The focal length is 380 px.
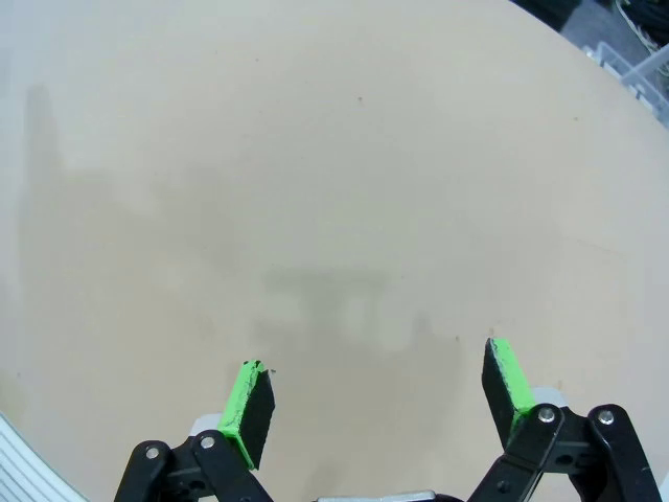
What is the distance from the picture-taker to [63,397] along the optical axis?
0.742 ft

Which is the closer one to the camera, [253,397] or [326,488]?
[253,397]

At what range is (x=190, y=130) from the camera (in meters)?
0.258

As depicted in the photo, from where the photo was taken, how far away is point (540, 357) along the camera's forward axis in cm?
24.8

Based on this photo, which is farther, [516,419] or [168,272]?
[168,272]

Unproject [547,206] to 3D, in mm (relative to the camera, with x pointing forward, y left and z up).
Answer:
(264, -165, 41)

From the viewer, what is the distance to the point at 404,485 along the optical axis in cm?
23.1

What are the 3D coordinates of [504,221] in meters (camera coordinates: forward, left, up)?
(0.260, -0.124, 0.028)

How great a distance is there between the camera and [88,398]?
0.747ft

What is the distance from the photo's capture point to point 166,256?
24.5 centimetres

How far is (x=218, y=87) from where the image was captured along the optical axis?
0.264 meters

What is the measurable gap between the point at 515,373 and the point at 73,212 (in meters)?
0.303

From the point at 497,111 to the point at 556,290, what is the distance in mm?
149

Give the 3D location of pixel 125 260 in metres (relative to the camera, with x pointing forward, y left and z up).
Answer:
(0.243, 0.149, -0.001)

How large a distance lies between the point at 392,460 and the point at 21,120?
0.433 meters

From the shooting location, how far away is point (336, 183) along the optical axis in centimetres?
25.7

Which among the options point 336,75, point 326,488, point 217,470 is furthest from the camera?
point 336,75

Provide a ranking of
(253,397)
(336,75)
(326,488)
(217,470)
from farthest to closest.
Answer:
(336,75) → (326,488) → (253,397) → (217,470)

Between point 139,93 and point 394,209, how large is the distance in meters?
0.224

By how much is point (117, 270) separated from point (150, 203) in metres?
0.054

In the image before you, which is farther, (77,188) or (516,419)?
(77,188)

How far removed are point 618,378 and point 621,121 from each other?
0.798 ft

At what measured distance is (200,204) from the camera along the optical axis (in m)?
0.251
